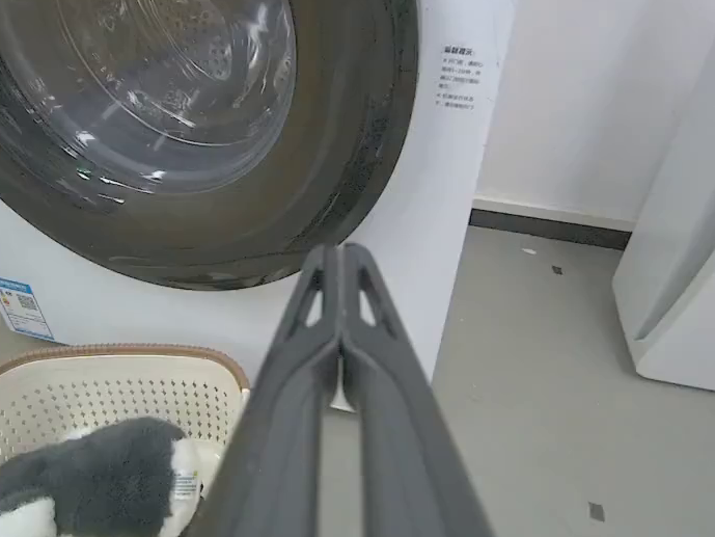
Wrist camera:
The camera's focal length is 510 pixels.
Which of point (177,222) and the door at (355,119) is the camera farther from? Point (177,222), by depth.
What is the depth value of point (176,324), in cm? I'd say 62.8 cm.
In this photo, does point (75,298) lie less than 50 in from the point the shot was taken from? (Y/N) Y.
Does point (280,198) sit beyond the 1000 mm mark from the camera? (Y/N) N.
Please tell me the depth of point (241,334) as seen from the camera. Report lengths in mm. The depth is 612 mm.
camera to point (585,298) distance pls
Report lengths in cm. Approximately 91.0 cm.
